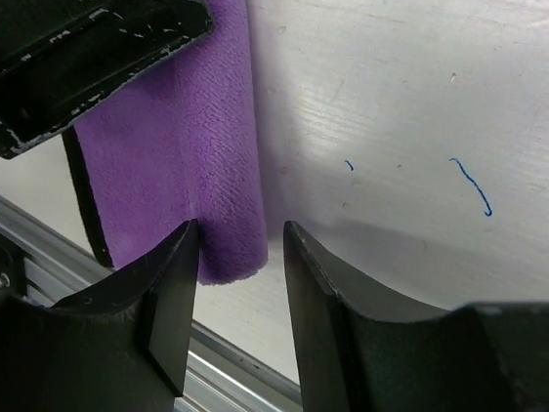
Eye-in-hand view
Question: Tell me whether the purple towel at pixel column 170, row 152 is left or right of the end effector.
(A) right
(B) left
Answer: (B)

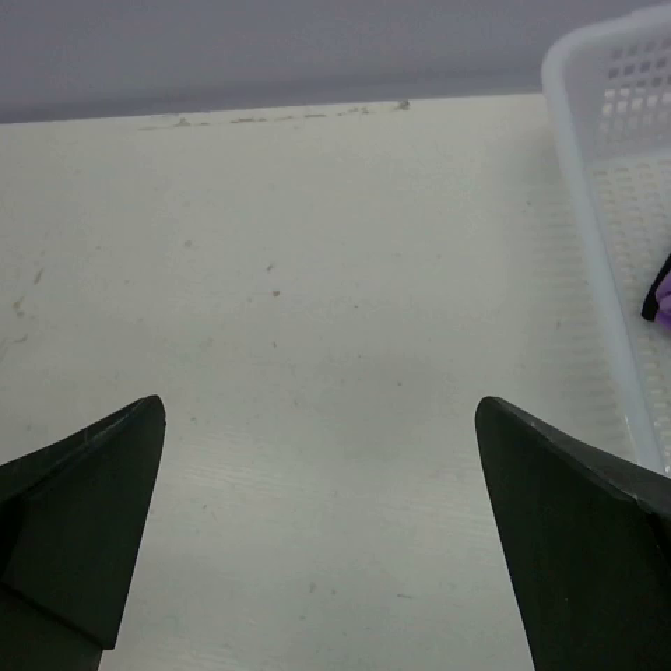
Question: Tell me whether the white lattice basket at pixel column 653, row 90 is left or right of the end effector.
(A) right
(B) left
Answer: (A)

